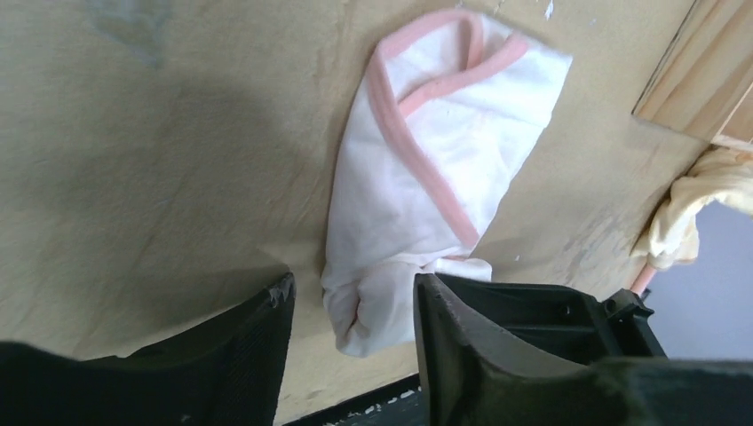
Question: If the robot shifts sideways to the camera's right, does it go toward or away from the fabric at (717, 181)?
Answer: toward

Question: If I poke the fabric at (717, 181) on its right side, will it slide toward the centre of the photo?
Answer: yes

